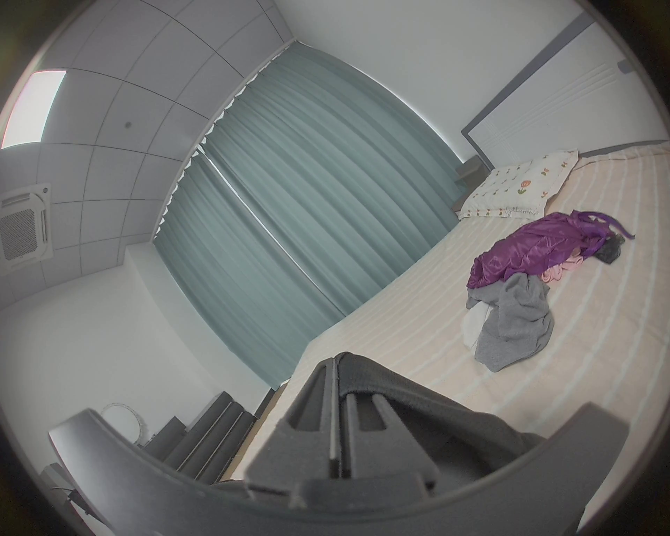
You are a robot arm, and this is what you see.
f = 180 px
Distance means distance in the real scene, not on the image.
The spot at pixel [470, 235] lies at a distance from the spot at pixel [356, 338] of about 81 cm.
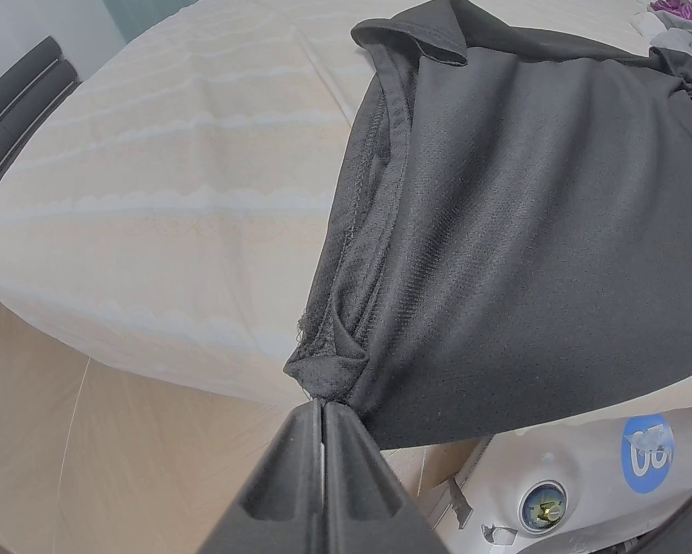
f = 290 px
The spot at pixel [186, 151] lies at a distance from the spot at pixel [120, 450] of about 67 cm.
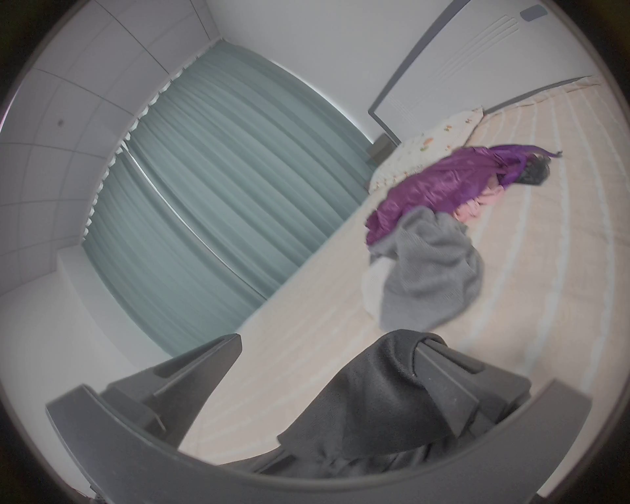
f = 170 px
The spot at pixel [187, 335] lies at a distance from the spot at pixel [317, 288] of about 185 cm.
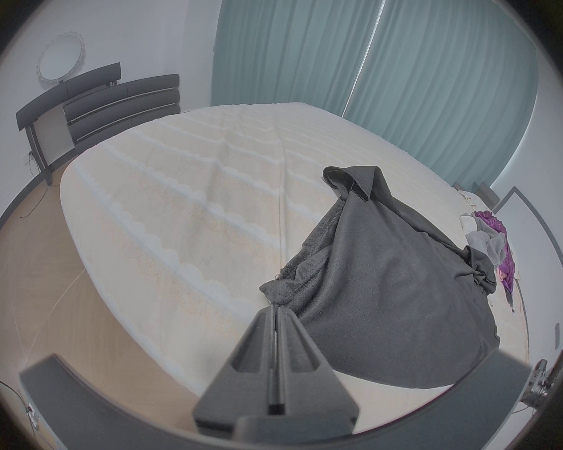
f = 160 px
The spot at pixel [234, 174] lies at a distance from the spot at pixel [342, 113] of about 153 cm.
